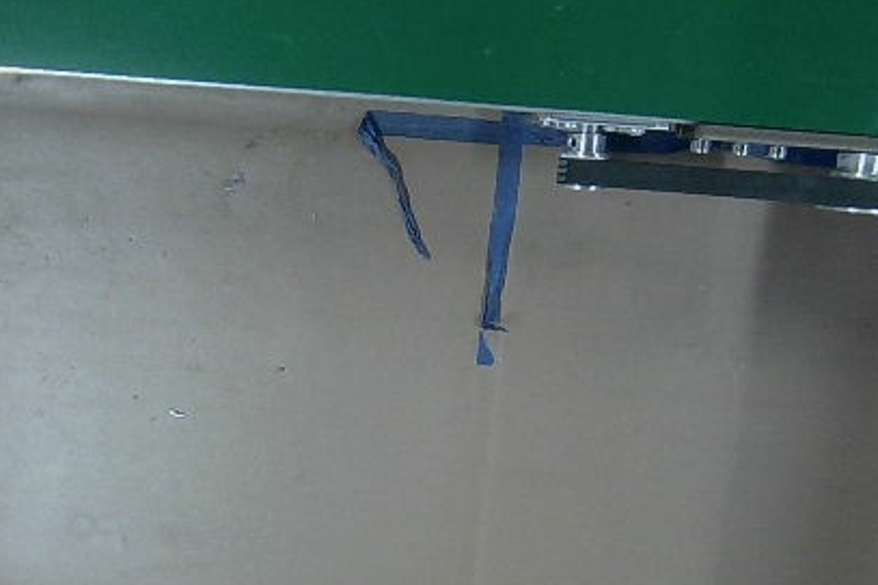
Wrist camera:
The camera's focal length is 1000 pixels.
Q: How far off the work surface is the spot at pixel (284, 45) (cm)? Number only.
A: 7.2
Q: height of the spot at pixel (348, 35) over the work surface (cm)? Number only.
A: 7.2
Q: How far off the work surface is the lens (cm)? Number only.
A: 44.5
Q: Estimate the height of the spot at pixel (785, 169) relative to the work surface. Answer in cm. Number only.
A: 5.9
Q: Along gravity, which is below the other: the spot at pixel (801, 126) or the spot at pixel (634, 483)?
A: spot at pixel (634, 483)
